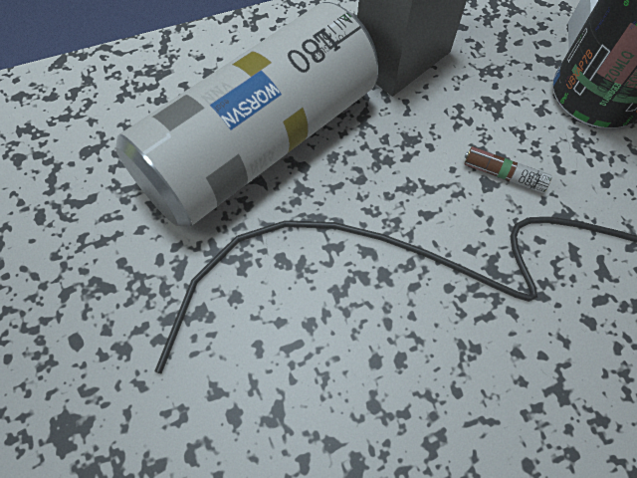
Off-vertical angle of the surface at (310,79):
50 degrees
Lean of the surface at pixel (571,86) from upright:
0 degrees
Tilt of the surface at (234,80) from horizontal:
5 degrees
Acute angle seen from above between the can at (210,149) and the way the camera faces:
45 degrees
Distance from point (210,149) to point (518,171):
0.158 m
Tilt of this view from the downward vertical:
26 degrees
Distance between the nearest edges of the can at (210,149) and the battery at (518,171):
0.062 m
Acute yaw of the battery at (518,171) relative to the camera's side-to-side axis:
24 degrees
